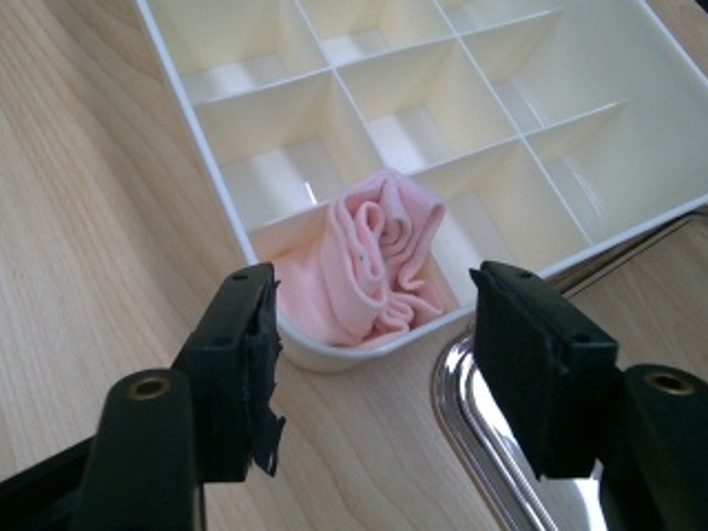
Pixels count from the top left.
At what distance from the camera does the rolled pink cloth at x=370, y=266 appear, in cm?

16.6

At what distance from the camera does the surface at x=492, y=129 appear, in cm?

22.2

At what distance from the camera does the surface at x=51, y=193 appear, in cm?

21.2

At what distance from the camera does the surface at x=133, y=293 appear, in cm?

20.4

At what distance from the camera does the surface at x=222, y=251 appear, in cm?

21.8

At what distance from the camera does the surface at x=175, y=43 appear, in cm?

22.4

